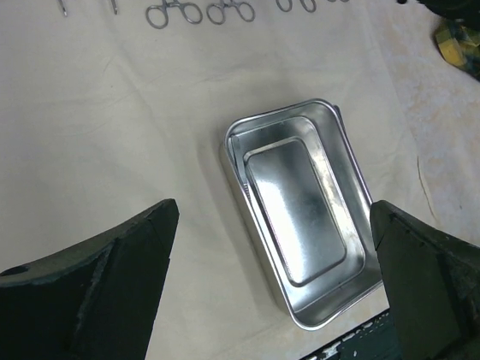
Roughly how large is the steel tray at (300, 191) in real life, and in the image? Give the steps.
True span: about 23.9 cm
Edges: (271, 112), (344, 310)
Apparent span = sqrt((344 - 271)^2 + (310 - 112)^2) = 211 px
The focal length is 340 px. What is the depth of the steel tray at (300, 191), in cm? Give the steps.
Distance from the camera = focal length * true span / apparent span = 340 * 23.9 / 211 = 38.5 cm
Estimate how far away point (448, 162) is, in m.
0.567
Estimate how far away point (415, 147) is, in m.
0.534
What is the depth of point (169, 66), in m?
0.384
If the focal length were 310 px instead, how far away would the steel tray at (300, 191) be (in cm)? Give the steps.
Distance from the camera = focal length * true span / apparent span = 310 * 23.9 / 211 = 35.1 cm
